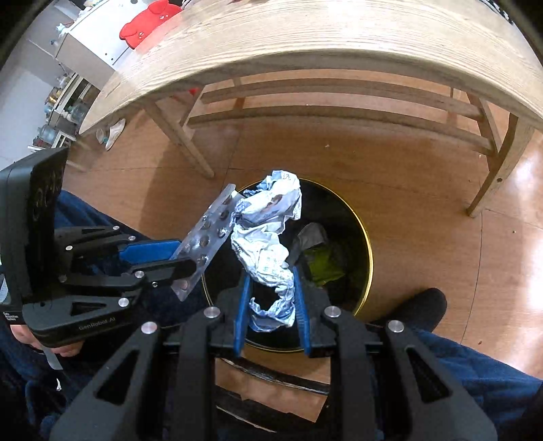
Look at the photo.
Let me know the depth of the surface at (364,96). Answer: 54.9 cm or so.
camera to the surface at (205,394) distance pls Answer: 4.0 cm from the camera.
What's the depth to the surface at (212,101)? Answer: Somewhere near 47.0 cm.
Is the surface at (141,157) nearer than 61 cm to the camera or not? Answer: no
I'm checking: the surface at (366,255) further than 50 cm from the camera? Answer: no
